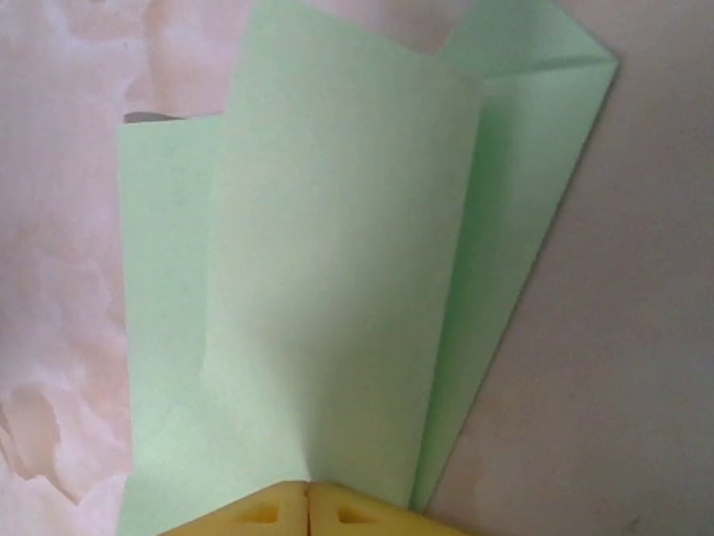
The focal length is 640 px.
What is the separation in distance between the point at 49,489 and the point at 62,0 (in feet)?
0.373

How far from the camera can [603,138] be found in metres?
0.062

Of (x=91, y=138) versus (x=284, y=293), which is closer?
(x=284, y=293)

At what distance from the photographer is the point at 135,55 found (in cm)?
10.3

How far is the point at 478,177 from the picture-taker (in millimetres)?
71

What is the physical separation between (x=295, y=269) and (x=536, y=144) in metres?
0.035

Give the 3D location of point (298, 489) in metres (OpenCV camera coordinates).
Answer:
(-0.008, 0.030, 0.085)

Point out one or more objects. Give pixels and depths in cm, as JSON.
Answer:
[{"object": "paper", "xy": [337, 253], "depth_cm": 8.2}]

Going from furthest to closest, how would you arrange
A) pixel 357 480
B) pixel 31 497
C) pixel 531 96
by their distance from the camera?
pixel 31 497 > pixel 357 480 > pixel 531 96

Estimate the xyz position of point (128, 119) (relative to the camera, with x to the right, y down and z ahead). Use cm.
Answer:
(-3.9, -2.6, 10.7)

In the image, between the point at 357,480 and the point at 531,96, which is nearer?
the point at 531,96

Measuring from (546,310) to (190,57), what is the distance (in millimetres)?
64

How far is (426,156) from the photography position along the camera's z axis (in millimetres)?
73

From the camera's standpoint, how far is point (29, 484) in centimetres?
15.9

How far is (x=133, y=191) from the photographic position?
0.109 m

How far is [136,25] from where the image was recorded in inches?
4.00

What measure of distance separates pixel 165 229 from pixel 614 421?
74mm

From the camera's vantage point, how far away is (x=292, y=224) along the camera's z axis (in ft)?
0.281
